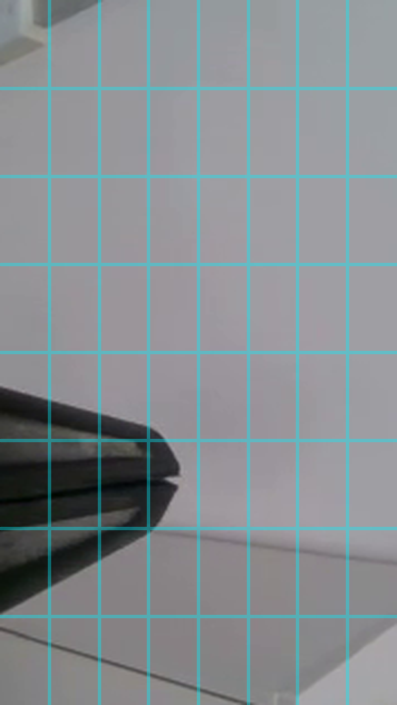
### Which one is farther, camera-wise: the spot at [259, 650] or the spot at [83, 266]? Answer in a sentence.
Checking the spot at [259, 650] against the spot at [83, 266], the farther from the camera turns out to be the spot at [83, 266].

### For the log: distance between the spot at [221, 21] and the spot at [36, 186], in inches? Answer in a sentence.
In the real scene, the spot at [221, 21] and the spot at [36, 186] are separated by 10.2 in, point to point.

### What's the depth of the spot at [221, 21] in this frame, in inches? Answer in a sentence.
The spot at [221, 21] appears at a camera distance of 26.3 in.

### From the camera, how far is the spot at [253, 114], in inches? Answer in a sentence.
In this image, the depth of the spot at [253, 114] is roughly 25.6 in.

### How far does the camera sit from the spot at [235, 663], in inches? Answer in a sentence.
The spot at [235, 663] is at a depth of 14.6 in.

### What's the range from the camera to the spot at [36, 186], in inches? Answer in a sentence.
The spot at [36, 186] is at a depth of 31.5 in.

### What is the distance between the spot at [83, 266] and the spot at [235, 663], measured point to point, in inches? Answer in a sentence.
From the spot at [83, 266] to the spot at [235, 663] it is 19.2 in.

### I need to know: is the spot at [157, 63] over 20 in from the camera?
yes

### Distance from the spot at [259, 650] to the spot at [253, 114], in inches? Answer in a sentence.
A straight line from the spot at [253, 114] to the spot at [259, 650] would be 17.7 in long.

